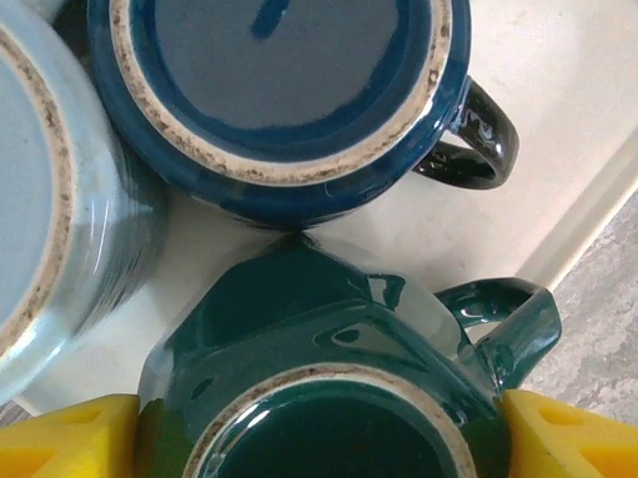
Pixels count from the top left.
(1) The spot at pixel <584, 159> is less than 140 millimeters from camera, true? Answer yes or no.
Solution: No.
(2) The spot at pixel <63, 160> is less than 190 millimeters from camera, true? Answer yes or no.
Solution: Yes.
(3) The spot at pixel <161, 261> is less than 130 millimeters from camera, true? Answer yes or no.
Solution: No.
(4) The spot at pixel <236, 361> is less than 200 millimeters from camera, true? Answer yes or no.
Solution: Yes.
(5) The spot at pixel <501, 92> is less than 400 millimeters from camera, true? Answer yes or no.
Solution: Yes.
